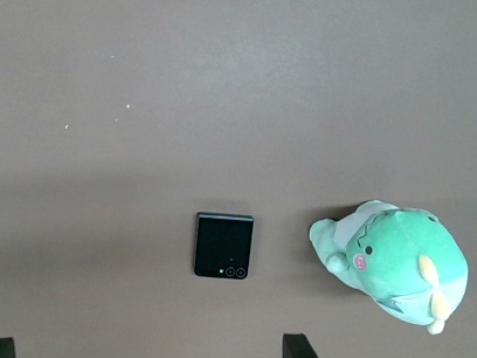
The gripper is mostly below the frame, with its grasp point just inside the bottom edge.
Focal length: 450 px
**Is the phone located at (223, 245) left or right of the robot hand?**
Hmm, right.

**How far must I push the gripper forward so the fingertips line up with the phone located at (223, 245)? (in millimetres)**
414 mm.

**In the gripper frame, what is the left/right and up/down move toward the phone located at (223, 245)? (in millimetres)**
The gripper should go 72 mm to the right and 73 mm down.

